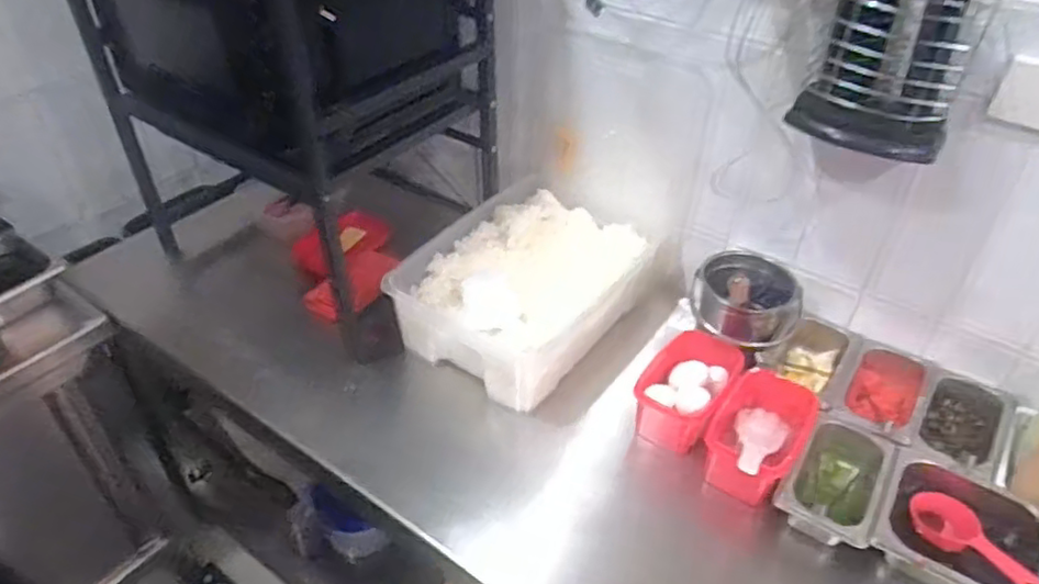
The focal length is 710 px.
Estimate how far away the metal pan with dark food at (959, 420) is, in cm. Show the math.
Edges: (922, 406), (1007, 442)
True size ≈ 12.1 cm
Apparent size = √((1007 - 922)² + (442 - 406)²) = 92 px
Distance = focal length × true size / apparent size = 710 × 12.1 / 92 = 93.4 cm
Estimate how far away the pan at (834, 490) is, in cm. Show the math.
Edges: (859, 427), (814, 538)
True size ≈ 14.7 cm
Apparent size = √((859 - 814)² + (538 - 427)²) = 120 px
Distance = focal length × true size / apparent size = 710 × 14.7 / 120 = 87.0 cm
